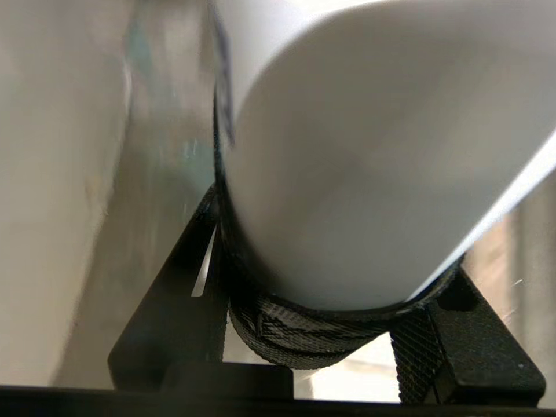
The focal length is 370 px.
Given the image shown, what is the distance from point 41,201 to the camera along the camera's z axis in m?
0.29

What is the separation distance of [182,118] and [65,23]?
0.13 metres

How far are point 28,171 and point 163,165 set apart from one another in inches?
4.33

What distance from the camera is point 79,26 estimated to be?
34.1cm

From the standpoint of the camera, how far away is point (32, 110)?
0.29 metres

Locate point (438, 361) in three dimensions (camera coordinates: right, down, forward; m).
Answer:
(0.032, 0.031, 0.074)

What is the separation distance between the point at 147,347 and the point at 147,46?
0.40 metres

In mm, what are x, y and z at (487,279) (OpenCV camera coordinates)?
(163, 55, 290)

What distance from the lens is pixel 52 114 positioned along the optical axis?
308mm

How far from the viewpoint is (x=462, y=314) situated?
0.260 ft

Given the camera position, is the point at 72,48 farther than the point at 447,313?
Yes

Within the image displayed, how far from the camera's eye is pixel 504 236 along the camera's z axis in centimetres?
30.3

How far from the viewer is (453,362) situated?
0.07m

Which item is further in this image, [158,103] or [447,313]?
[158,103]

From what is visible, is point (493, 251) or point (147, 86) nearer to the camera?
point (493, 251)

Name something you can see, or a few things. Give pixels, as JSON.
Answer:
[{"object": "wide white container", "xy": [363, 161]}]

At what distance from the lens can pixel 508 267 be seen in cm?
28.7

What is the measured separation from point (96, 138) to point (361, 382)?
315 mm
